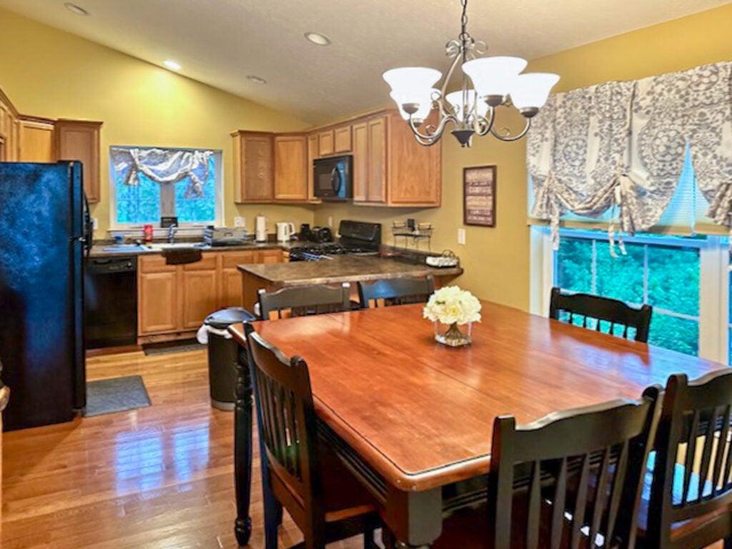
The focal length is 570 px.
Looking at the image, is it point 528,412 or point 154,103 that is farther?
point 154,103

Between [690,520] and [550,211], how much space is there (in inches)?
81.4

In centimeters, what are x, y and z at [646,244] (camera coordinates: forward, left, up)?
(300, -147, 16)

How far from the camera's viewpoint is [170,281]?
5473 millimetres

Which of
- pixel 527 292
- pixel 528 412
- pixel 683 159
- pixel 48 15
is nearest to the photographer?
pixel 528 412

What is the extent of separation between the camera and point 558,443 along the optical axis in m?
1.16

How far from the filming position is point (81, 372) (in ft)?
11.8

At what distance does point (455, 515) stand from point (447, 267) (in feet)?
9.02

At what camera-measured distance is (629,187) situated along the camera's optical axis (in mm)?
2811

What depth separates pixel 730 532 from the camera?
1.61m

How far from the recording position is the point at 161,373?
15.0 feet

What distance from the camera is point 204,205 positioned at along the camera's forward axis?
254 inches

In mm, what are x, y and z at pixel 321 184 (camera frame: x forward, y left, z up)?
(5645, 442, 895)

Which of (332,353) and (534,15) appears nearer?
(332,353)

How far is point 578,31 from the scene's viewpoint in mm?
2994

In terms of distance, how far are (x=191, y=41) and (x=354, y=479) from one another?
421cm

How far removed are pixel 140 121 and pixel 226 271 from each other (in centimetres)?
183

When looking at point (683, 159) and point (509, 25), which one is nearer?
point (683, 159)

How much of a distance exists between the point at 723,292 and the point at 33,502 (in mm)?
3301

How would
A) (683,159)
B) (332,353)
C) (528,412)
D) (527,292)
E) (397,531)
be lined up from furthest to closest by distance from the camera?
(527,292)
(683,159)
(332,353)
(528,412)
(397,531)

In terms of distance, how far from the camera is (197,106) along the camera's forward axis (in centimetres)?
615

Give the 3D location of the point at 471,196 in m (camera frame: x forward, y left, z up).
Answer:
(4.06, -0.75, 0.56)

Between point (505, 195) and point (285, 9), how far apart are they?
1.83 m
